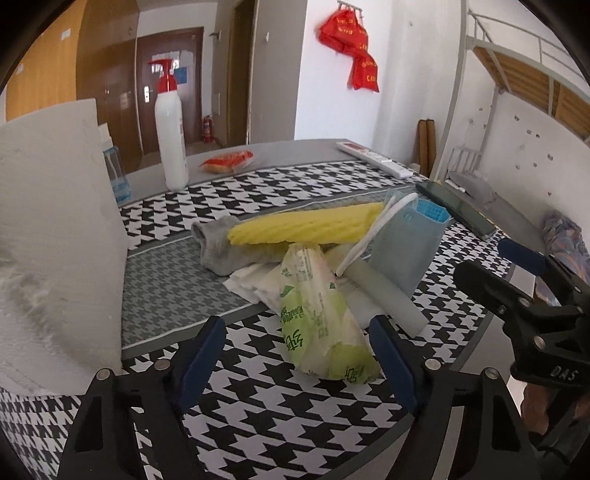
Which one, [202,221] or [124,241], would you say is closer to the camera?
[124,241]

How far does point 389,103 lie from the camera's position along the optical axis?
4.584ft

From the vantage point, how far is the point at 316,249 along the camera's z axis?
141 mm

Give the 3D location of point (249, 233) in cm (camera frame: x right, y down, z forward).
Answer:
(-3.6, -1.8, 17.2)

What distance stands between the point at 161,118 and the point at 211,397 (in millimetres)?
306

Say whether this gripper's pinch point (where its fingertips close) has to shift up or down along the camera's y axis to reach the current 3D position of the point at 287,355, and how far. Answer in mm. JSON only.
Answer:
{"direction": "down", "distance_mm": 29}

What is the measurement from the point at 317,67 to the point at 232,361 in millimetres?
1487

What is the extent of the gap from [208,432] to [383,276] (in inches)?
6.56

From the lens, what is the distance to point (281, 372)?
0.128 m

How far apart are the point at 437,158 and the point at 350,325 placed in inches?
57.05

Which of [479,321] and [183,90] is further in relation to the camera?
[183,90]

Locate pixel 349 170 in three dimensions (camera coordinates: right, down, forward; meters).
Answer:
(0.096, -0.157, 0.385)

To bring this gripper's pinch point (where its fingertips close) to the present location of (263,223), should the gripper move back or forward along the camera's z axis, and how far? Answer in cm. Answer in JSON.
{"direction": "forward", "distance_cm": 4.2}

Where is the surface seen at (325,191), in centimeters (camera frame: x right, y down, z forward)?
(4.1, -9.2, 30.8)

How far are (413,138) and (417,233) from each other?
227.9cm

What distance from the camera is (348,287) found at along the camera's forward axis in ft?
0.573

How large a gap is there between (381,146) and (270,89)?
1007 mm

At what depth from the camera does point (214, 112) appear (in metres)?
2.723

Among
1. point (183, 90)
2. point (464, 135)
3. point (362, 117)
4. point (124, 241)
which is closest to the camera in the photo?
point (124, 241)

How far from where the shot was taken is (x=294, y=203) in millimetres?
277

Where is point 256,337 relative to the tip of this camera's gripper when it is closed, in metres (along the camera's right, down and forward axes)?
(-0.027, 0.019, 0.014)

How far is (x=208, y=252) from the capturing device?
176mm

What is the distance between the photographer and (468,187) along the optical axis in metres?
1.136

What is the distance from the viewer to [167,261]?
0.188 m

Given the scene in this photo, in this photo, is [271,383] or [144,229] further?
[144,229]

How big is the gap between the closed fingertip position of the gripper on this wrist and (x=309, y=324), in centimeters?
1.6

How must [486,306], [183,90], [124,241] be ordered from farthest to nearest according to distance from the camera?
1. [183,90]
2. [124,241]
3. [486,306]
